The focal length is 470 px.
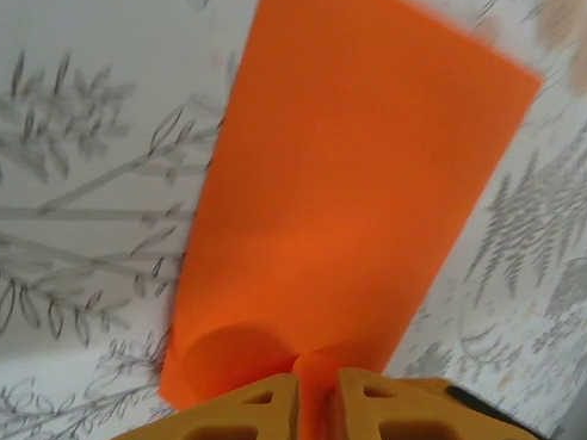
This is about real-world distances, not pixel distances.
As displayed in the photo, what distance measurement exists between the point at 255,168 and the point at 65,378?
5.7 centimetres

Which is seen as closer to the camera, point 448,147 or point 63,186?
point 63,186

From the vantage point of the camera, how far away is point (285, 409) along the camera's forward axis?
0.07 meters

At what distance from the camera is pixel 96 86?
0.241 ft

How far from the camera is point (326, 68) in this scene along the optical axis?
97 millimetres

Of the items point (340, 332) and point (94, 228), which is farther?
point (340, 332)

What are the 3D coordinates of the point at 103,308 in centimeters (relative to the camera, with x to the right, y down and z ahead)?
(-3.7, 1.7, 9.3)

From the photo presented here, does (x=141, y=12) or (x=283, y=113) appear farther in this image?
(x=283, y=113)

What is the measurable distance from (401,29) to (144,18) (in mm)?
58

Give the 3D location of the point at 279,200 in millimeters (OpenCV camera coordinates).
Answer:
(-3, -4, 107)

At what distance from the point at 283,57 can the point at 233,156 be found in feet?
0.07

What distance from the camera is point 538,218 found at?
0.710 feet

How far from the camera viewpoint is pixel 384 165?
12.1 cm

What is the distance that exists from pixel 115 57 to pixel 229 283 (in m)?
0.06

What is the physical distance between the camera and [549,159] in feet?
0.63

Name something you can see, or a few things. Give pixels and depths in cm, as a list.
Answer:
- leaf-patterned desk (53, 171): 7.5 cm

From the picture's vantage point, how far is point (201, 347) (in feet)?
0.37

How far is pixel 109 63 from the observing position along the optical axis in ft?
0.24
